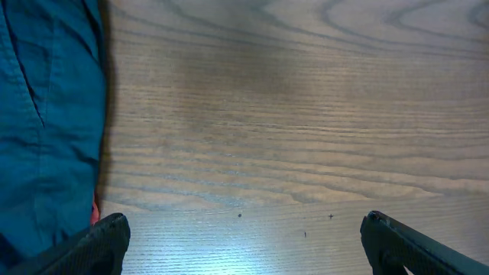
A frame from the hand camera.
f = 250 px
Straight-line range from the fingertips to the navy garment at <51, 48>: 10.1 in.
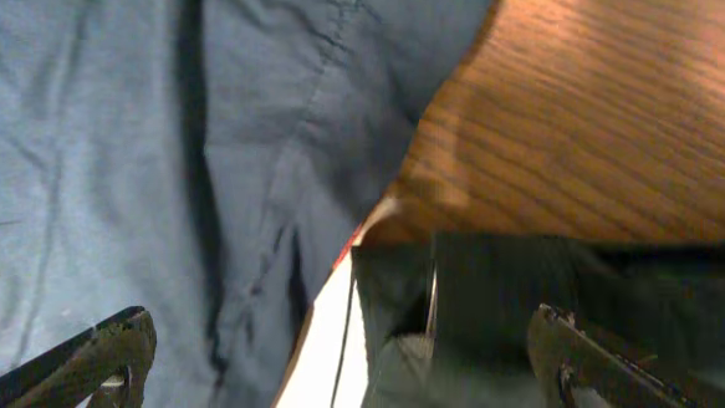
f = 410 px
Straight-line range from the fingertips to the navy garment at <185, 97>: 4.7 in.
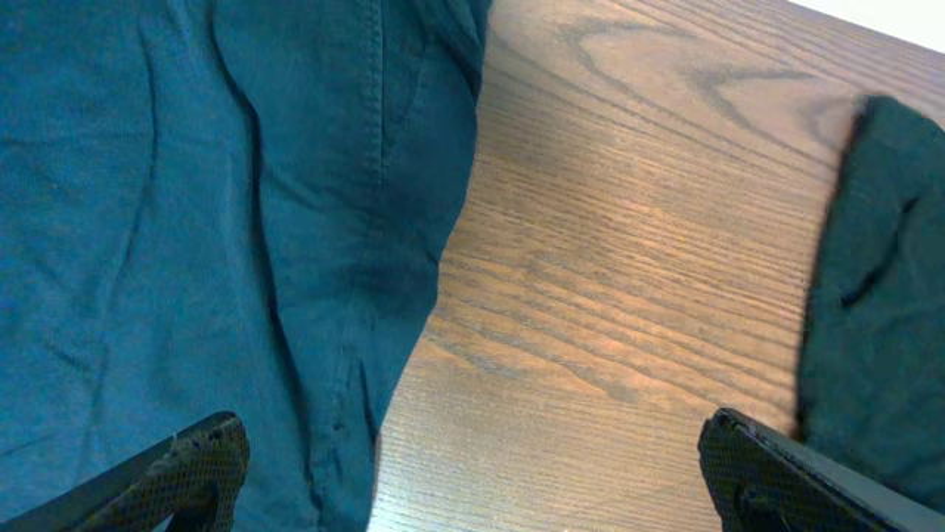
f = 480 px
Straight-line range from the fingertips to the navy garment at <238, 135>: 8.1 in.
